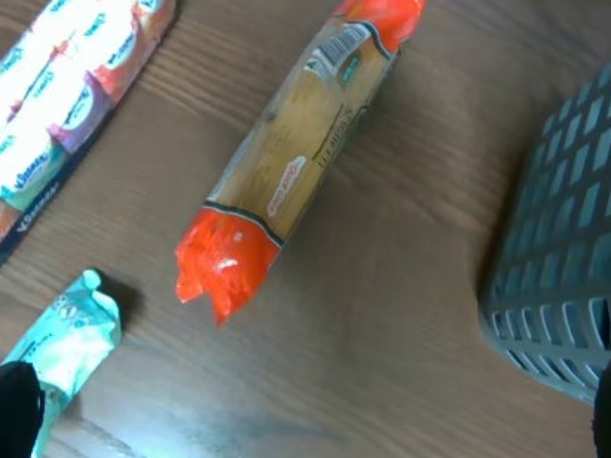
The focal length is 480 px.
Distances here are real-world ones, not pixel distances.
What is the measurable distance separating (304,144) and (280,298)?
4.62 inches

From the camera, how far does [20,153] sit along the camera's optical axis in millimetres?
300

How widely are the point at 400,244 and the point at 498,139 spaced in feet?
0.437

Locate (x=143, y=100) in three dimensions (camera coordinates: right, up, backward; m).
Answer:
(-0.134, 0.106, -0.389)

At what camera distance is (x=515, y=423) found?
1.240ft

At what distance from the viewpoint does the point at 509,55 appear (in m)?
0.450

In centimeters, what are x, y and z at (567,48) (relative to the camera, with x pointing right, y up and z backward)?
(24.3, 16.9, -46.1)

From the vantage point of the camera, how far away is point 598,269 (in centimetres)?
23.5

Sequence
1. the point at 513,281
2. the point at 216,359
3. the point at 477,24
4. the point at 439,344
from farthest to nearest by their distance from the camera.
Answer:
the point at 477,24, the point at 439,344, the point at 216,359, the point at 513,281

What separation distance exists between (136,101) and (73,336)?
0.195 metres

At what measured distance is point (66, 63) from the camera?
0.317m

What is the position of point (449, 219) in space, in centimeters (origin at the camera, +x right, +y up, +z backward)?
(11.8, 0.8, -40.6)

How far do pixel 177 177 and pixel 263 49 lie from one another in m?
0.137

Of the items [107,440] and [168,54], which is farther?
[168,54]

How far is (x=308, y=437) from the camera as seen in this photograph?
35.3 cm

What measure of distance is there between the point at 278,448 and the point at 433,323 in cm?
15.0

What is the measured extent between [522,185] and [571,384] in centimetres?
16.5

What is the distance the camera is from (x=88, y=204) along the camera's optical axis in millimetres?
364

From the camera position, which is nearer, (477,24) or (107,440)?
(107,440)

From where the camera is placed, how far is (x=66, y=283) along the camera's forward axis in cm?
34.9

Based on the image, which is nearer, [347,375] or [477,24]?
[347,375]

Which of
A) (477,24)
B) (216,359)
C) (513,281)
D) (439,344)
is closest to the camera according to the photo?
(513,281)

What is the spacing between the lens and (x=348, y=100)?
36.9cm
